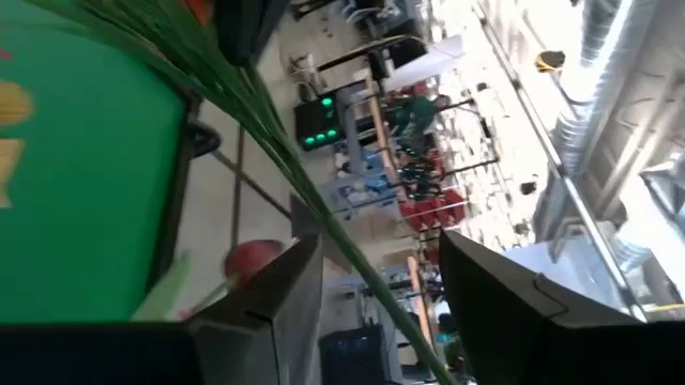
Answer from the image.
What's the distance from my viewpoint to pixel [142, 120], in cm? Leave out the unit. 48.4
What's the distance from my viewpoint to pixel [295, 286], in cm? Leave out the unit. 7.2
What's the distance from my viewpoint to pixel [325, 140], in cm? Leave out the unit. 338.7
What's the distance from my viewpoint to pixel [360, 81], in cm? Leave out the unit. 372.9
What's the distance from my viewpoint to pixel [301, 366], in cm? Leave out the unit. 7.9
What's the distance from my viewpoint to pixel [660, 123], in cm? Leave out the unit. 278.7
